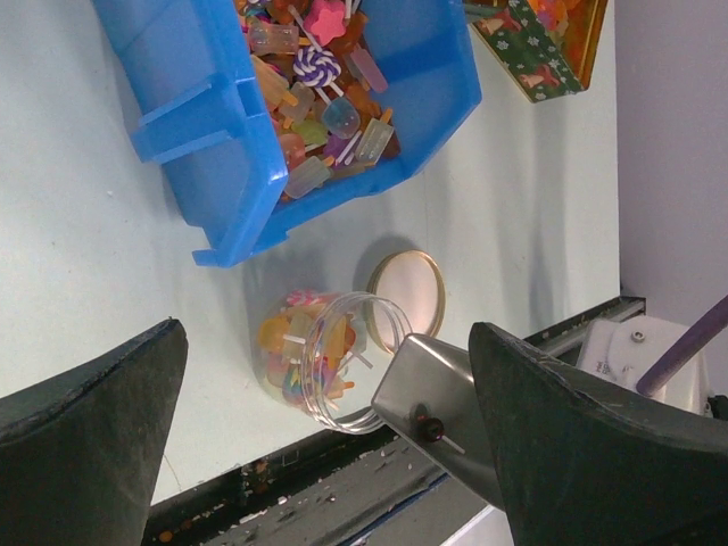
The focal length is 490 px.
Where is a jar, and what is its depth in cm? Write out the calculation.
Location: (323, 352)
Edges: (308, 414), (346, 292)
Size in pixels = sqrt((346 - 308)^2 + (414 - 292)^2) = 128 px
Actual size ≈ 7.3 cm
Distance from the camera = focal length * actual size / size in pixels = 490 * 7.3 / 128 = 27.9 cm
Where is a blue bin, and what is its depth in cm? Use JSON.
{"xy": [206, 133], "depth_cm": 19.5}
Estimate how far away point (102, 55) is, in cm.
24.5
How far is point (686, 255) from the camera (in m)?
0.71
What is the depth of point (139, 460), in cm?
11.3
